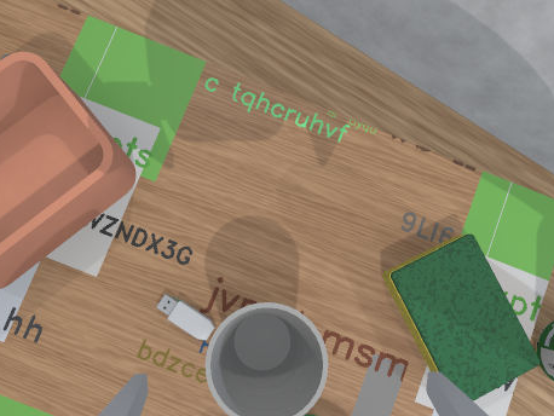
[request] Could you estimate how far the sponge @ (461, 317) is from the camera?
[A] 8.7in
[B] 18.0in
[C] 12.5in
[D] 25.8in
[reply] C
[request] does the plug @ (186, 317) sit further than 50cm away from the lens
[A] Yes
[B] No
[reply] B
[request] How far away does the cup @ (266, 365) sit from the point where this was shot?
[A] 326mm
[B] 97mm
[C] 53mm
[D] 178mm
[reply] A
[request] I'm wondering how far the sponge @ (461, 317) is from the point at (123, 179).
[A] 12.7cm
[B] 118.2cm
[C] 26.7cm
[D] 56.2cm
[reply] C
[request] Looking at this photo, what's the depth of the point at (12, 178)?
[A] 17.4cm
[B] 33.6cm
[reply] B
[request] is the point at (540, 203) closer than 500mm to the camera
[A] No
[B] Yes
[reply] B
